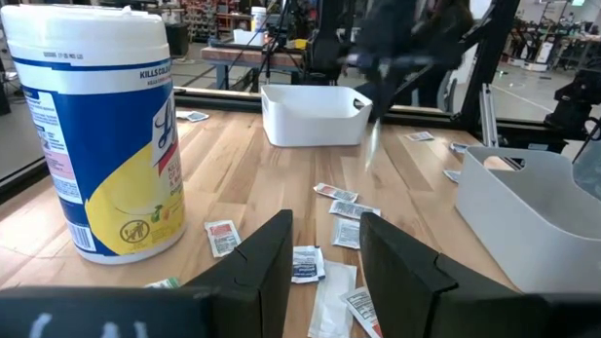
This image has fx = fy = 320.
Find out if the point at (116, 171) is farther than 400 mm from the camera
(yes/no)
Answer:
no
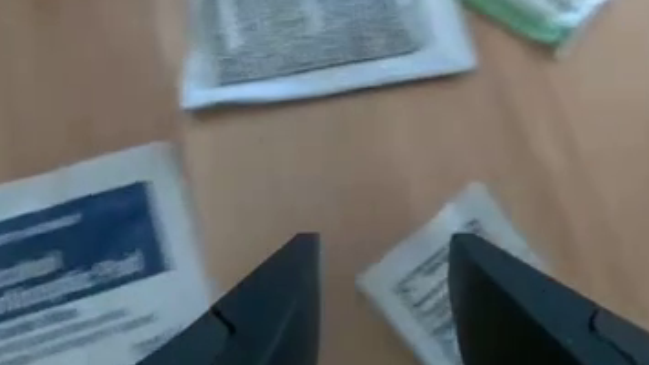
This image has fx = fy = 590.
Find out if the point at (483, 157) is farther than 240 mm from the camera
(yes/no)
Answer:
no
